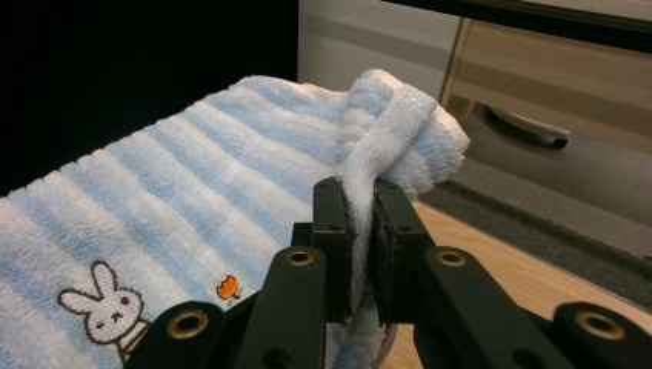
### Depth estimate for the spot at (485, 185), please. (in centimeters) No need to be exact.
137

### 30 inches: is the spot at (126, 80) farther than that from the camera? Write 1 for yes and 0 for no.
1

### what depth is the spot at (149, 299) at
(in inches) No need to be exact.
4

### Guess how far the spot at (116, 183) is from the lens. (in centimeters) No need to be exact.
13

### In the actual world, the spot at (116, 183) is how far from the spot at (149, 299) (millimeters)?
48

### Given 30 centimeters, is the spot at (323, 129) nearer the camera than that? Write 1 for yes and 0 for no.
1

